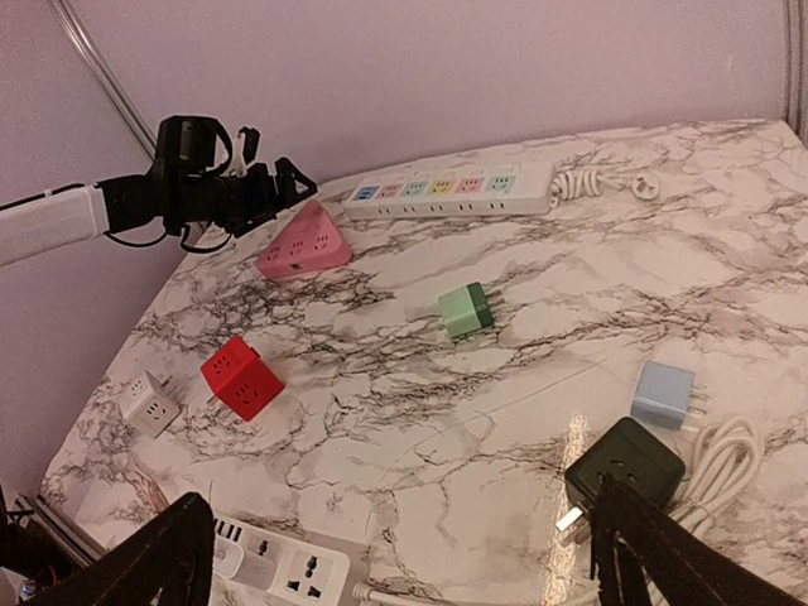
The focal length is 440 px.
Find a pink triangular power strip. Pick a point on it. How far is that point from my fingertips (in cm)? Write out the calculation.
Where the fingertips would meet: at (398, 522), depth ≈ 9.4 cm
Pink triangular power strip: at (309, 245), depth ≈ 58.5 cm
Forward = object depth − fingertip depth = 58.5 − 9.4 = 49.1 cm
Right of the fingertips ≈ -11.6 cm
Down from the fingertips ≈ -12.7 cm
Distance = √(forward² + right² + down²) = √(49.1² + (-11.6)² + (-12.7)²) = 52.0 cm
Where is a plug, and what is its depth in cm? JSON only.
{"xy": [629, 455], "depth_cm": 22.1}
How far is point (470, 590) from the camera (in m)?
0.251
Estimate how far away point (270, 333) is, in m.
0.538
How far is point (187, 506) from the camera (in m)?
0.081
